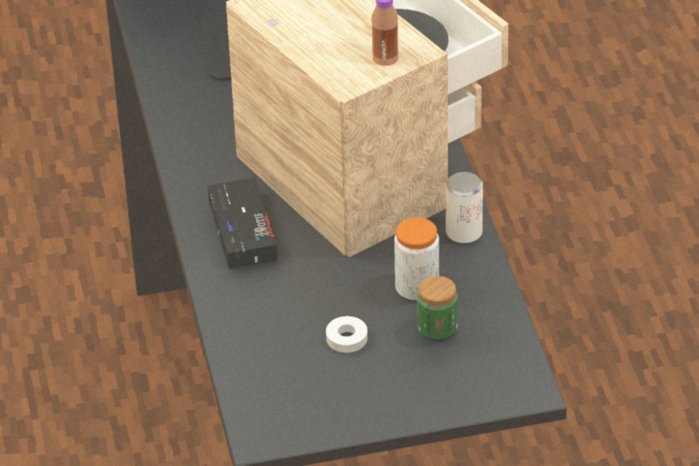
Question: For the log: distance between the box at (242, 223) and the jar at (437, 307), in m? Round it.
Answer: 0.4 metres

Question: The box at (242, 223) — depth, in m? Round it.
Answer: 4.9 metres

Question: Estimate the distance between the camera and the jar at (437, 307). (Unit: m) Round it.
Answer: 4.7 metres

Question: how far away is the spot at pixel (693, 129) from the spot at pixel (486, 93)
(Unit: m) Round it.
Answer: 0.5 metres

